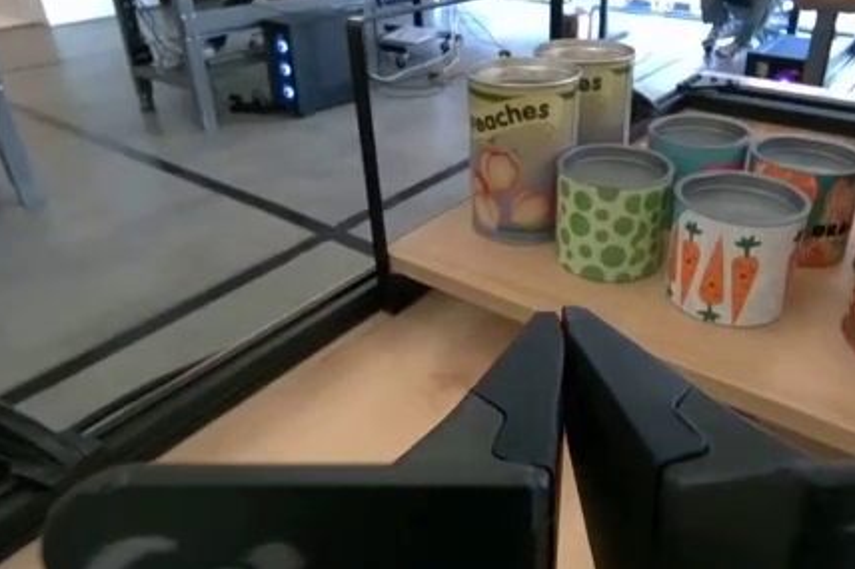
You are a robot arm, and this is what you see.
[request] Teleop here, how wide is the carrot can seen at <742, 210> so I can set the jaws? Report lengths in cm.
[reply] 5.7
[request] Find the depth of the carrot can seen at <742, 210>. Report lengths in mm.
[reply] 321
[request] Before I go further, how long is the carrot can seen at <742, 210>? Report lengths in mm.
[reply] 81
